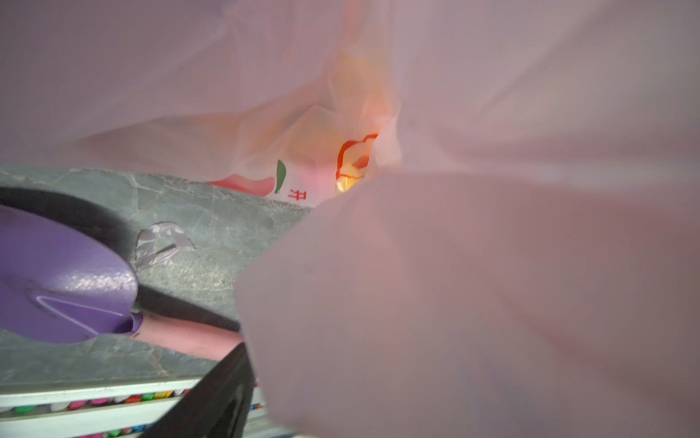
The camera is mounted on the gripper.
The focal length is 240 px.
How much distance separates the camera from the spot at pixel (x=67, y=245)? around 0.139 meters
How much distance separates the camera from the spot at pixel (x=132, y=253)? around 0.179 meters
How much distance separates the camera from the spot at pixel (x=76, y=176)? around 0.150 meters
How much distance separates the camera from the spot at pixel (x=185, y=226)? around 0.198 meters
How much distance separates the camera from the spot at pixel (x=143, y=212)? around 0.177 meters
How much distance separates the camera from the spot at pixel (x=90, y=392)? around 0.191 meters
